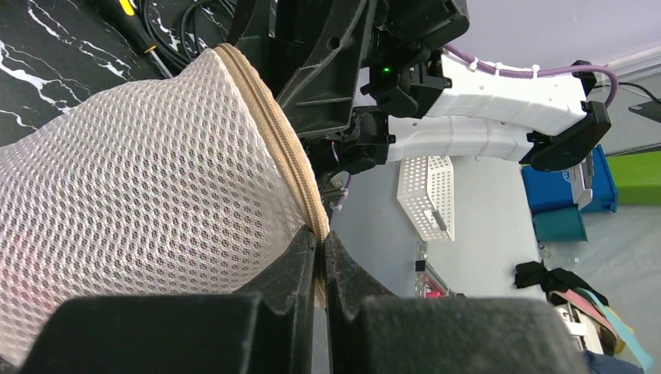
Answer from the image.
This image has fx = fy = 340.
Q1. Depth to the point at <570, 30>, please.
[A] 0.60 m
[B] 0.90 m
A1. [A]

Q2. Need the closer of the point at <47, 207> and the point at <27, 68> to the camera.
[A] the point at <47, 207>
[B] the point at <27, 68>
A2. [A]

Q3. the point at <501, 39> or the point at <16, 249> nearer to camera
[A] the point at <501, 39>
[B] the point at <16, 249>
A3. [B]

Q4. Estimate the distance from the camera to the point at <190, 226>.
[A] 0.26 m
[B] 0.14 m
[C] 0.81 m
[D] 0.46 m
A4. [B]

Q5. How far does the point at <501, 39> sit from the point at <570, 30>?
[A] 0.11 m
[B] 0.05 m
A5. [A]

